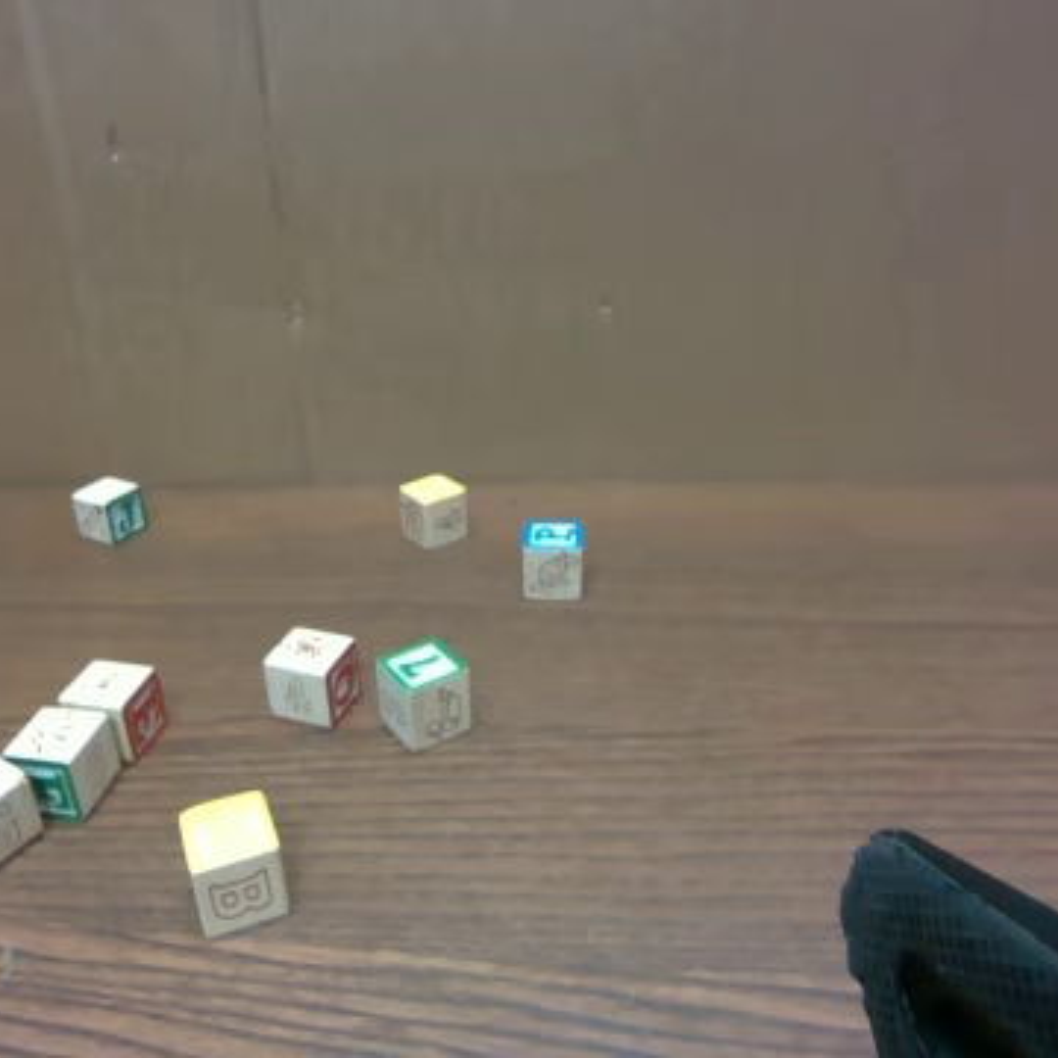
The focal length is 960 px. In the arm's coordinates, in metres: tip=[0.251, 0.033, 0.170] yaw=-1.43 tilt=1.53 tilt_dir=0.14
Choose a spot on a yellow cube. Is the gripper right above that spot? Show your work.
Yellow cube: at (230, 862)
Where the gripper would land: below the picture
Offset right in the picture ≈ -0.063 m
Offset up in the picture ≈ 0.154 m
Picture right, in the arm's axes = (cos(yaw), sin(yaw)) = (cos(-1.43), sin(-1.43)) = (0.140, -0.990)
Picture up, in the arm's axes = (-sin(yaw), cos(yaw)) = (0.990, 0.140)
Move = offset right × picture right + offset up × picture up = -0.063 × (0.140, -0.990) + 0.154 × (0.990, 0.140) = (0.144, 0.084) m
Goal = tip + move = (0.251, 0.033) + (0.144, 0.084) = (0.395, 0.117) m
Distance to move = √(0.144² + 0.084²) = 0.167 m
Lined up (within 0.02 m)? 0.167 ≥ 0.02, so no
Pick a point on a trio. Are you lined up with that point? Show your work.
Trio: at (63, 762)
Where the gripper would land: below the picture
Offset right in the picture ≈ -0.136 m
Offset up in the picture ≈ 0.210 m
Picture right, in the arm's axes = (cos(yaw), sin(yaw)) = (cos(-1.43), sin(-1.43)) = (0.140, -0.990)
Picture up, in the arm's axes = (-sin(yaw), cos(yaw)) = (0.990, 0.140)
Move = offset right × picture right + offset up × picture up = -0.136 × (0.140, -0.990) + 0.210 × (0.990, 0.140) = (0.189, 0.164) m
Goal = tip + move = (0.251, 0.033) + (0.189, 0.164) = (0.440, 0.197) m
Distance to move = √(0.189² + 0.164²) = 0.250 m
Lined up (within 0.02 m)? 0.250 ≥ 0.02, so no
